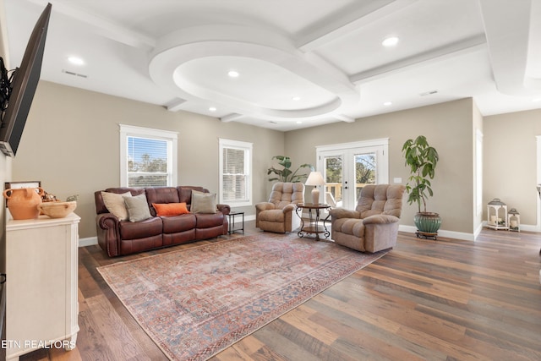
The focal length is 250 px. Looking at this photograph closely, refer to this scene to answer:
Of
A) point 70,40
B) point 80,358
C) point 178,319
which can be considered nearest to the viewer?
point 80,358

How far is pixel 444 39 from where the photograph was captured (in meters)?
2.87

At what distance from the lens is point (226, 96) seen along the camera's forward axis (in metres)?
4.91

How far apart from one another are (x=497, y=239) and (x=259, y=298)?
5.02 m

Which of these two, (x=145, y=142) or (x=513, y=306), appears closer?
(x=513, y=306)

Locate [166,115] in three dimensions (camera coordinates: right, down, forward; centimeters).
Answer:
(-225, -141, 543)

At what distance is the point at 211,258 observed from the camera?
3.64 m

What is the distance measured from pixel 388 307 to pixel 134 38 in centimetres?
373

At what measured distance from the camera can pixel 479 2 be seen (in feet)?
6.56

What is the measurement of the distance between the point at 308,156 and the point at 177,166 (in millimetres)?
3743

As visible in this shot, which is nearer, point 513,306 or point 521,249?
point 513,306

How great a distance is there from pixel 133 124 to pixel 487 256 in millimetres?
6444

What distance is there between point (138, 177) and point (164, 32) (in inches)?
127

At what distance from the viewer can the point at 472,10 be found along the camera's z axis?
2.37 meters

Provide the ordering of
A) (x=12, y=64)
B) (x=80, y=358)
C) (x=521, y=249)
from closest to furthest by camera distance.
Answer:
(x=80, y=358), (x=12, y=64), (x=521, y=249)

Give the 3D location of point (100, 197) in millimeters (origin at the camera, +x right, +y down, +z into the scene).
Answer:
(-2785, 276, 4090)

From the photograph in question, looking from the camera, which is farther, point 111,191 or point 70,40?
point 111,191

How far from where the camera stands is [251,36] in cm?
265

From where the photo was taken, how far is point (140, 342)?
178 cm

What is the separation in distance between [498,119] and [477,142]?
141 centimetres

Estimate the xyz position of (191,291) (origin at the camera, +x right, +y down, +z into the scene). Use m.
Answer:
(-0.81, 1.14, 2.58)

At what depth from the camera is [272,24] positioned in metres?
2.63

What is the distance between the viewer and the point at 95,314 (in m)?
2.12
